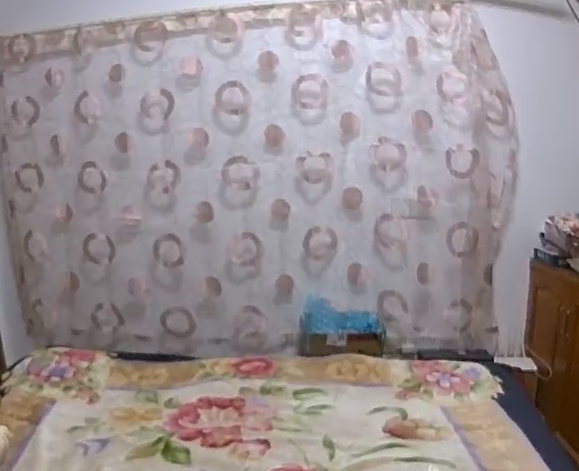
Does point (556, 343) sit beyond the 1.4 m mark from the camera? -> Yep.
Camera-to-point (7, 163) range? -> Point (7, 163) is at a depth of 2.09 m.
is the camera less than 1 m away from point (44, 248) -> Nope.
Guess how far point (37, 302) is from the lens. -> The camera sees point (37, 302) at a depth of 2.16 m.
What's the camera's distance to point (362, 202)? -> Seen from the camera, point (362, 202) lies at a depth of 2.13 m.
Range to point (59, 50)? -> Along the camera's viewing axis, point (59, 50) is 2.06 m out.
